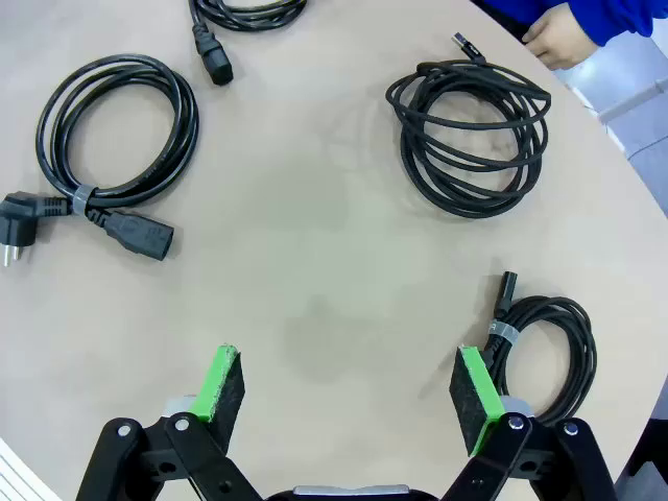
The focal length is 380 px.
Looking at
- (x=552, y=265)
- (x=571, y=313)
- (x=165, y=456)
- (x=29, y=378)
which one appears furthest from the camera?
(x=552, y=265)

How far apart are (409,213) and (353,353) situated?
4.25 inches

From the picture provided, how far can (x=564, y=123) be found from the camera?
0.31 metres

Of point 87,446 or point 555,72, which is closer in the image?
point 87,446

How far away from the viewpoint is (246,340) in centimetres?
24.1

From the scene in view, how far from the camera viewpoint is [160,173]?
231 mm

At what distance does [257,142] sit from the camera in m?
0.26

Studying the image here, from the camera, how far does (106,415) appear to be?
0.712 feet

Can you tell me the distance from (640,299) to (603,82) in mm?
1977

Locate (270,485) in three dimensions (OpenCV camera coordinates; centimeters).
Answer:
(-4.4, 16.0, 23.2)

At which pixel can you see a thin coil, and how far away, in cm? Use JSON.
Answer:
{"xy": [470, 201], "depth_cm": 26.9}

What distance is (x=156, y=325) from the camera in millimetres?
232

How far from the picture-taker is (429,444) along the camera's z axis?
0.833 ft

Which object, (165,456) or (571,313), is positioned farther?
(571,313)

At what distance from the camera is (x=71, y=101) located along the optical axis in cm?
22.3

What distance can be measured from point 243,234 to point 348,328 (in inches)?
3.73

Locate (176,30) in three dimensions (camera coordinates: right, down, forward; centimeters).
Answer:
(-13.1, -19.3, 25.7)

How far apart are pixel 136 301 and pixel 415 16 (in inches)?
13.32

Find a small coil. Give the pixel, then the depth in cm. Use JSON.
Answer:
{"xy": [583, 350], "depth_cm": 26.8}
